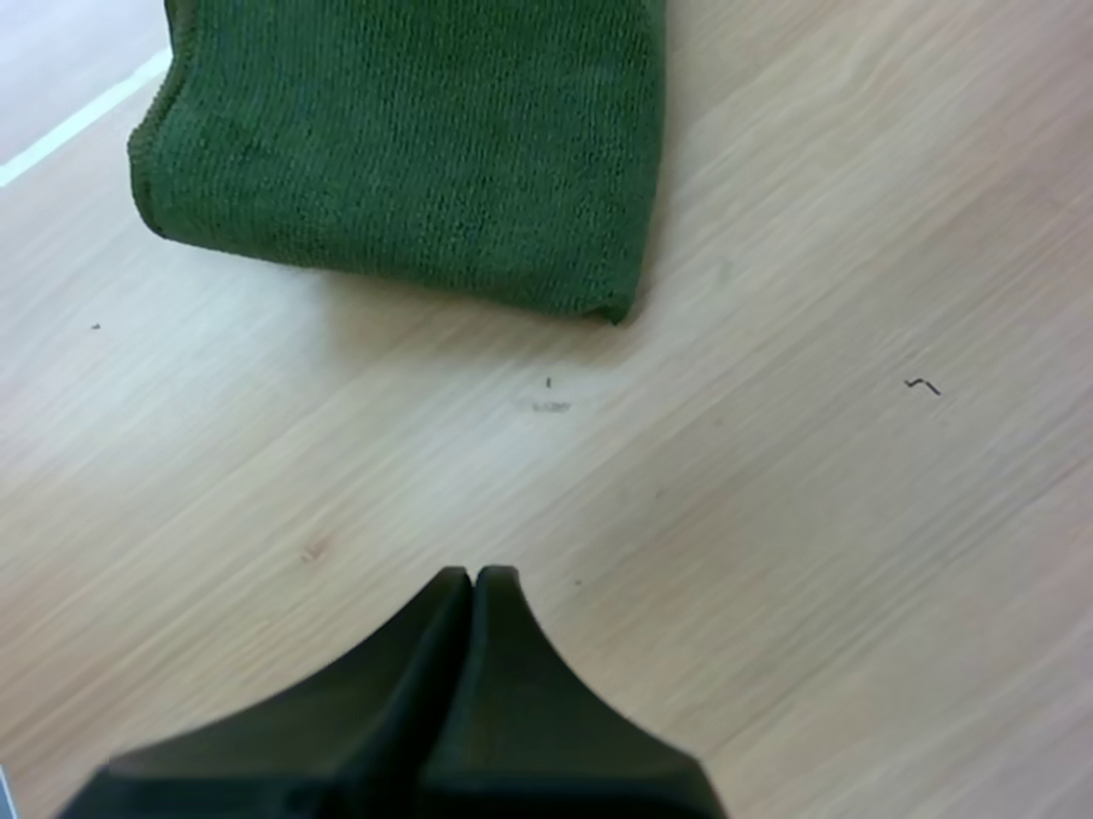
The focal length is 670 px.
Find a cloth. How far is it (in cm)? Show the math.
Location: (465, 145)
Endpoints: (130, 160), (658, 160)
Size in pixels = 658 - 130 = 528 px
Real size ≈ 16.1 cm
Distance = focal length × real size / size in pixels = 670 × 16.1 / 528 = 20.4 cm
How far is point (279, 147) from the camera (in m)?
0.200
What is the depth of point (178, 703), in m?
0.207
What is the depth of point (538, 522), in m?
0.203
